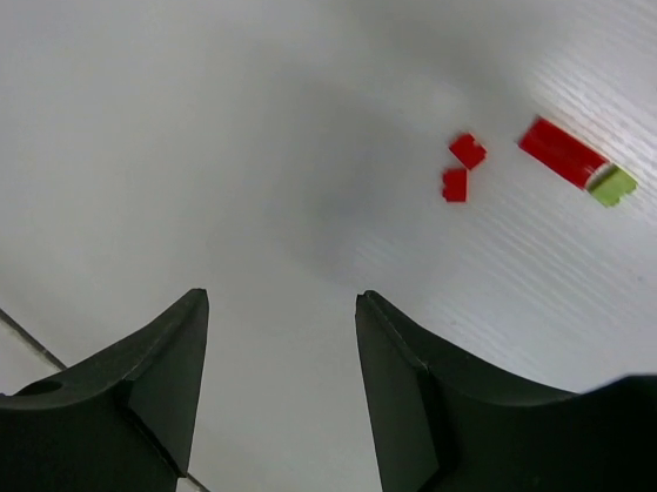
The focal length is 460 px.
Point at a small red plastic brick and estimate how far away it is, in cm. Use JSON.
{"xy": [470, 153], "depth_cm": 22.3}
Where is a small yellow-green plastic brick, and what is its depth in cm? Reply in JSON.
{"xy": [616, 184], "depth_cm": 20.3}
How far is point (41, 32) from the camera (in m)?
0.303
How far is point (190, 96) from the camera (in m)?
0.276
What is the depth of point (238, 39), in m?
0.254
